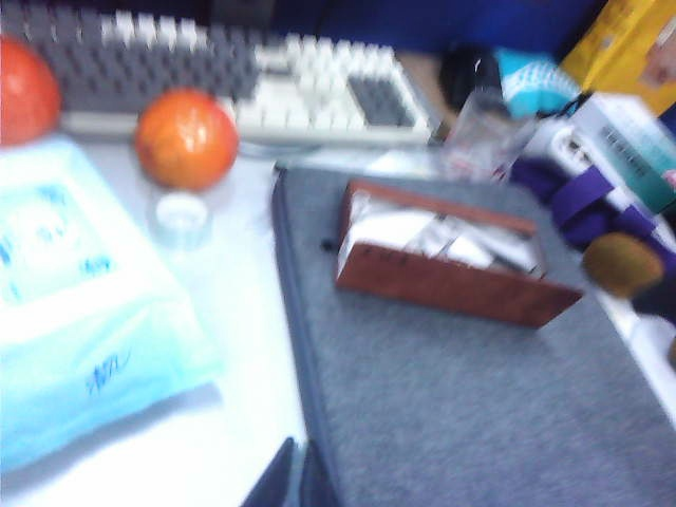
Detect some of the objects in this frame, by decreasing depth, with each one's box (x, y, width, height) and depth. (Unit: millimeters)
yellow bag: [561, 0, 115, 114]; 668 mm
black computer mouse: [438, 45, 64, 65]; 588 mm
purple strap: [510, 158, 59, 46]; 540 mm
purple strap: [560, 202, 54, 47]; 502 mm
purple strap: [550, 166, 64, 61]; 500 mm
purple strap: [614, 205, 42, 34]; 484 mm
clear plastic bag: [440, 90, 96, 92]; 481 mm
computer keyboard: [1, 2, 437, 143]; 475 mm
brown round brush: [582, 232, 82, 66]; 462 mm
orange fruit: [134, 89, 105, 102]; 341 mm
brown wooden box: [336, 180, 246, 147]; 333 mm
gray laptop sleeve: [273, 169, 403, 338]; 300 mm
orange fruit: [0, 35, 61, 111]; 297 mm
blue wet wipes pack: [0, 136, 222, 336]; 247 mm

